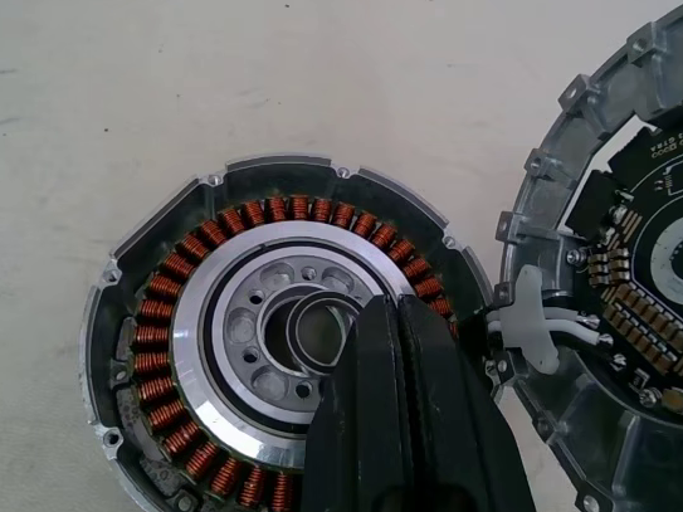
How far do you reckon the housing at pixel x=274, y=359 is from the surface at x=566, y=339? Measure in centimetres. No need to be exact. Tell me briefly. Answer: Looks like 6cm.
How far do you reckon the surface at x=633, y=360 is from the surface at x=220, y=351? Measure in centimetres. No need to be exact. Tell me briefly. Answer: Looks like 8cm.
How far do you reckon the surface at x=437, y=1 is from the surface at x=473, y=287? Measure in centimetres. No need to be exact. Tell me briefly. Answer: Looks like 16cm.
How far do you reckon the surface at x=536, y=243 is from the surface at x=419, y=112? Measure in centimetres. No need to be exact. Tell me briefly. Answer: Looks like 9cm.
